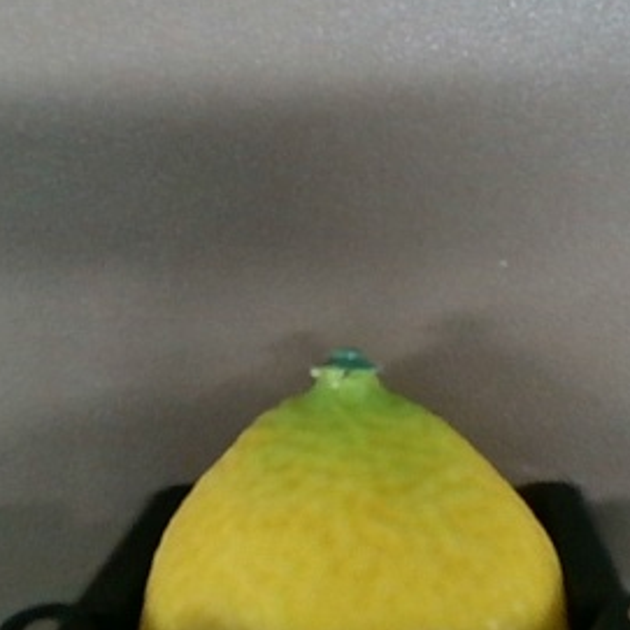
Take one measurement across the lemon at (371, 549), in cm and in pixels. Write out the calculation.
Physical size ≈ 5.1 cm
Opposite edges: (159, 549), (552, 549)
Size in the image = 552 - 159 = 393 px
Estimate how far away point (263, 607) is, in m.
0.102
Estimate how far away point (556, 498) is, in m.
0.148
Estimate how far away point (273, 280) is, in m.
0.143
